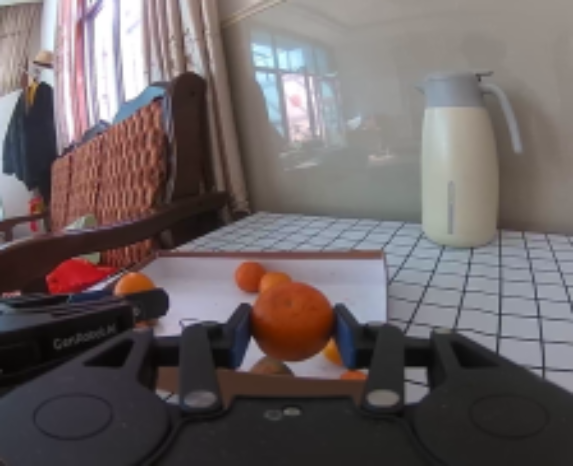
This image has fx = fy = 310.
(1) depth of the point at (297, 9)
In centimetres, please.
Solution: About 59.1 centimetres
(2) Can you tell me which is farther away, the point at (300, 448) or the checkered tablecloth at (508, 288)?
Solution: The checkered tablecloth at (508, 288)
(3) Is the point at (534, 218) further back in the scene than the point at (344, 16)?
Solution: No
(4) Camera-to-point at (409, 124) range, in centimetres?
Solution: About 54.5 centimetres
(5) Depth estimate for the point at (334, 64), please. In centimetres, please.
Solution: About 59.2 centimetres
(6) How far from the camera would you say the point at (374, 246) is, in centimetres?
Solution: About 49.0 centimetres
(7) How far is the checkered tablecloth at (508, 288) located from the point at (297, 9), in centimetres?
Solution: About 70.1 centimetres
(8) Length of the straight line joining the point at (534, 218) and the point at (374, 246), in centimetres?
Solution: About 32.2 centimetres
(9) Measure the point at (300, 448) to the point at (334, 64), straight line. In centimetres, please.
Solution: About 68.6 centimetres
